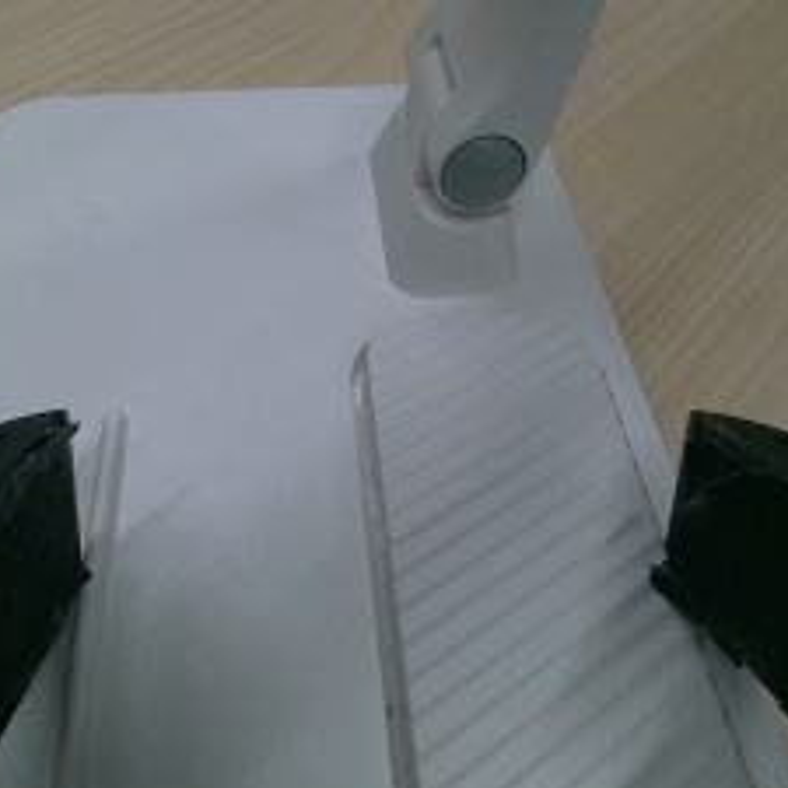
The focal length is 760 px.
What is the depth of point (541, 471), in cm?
12.9
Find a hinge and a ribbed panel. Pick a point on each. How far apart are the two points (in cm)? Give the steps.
Hinge: pixel (471, 159), depth: about 12.9 cm
Ribbed panel: pixel (516, 527), depth: about 12.2 cm
Difference in the image plane: about 6.2 cm
Depth difference = 12.9 - 12.2 = 0.7 cm
Distance = sqrt(difference in the image plane^2 + depth difference^2) = sqrt(6.2^2 + 0.7^2) = 6.2 cm
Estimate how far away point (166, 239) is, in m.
0.163
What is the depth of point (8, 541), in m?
0.076
